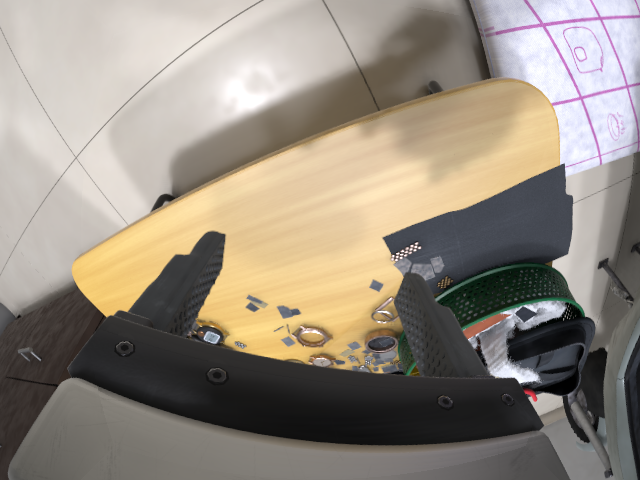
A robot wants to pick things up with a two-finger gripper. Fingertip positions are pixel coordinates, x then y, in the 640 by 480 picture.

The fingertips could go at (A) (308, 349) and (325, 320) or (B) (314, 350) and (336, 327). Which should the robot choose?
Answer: A

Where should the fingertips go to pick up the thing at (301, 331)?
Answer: [[302, 347], [326, 322]]

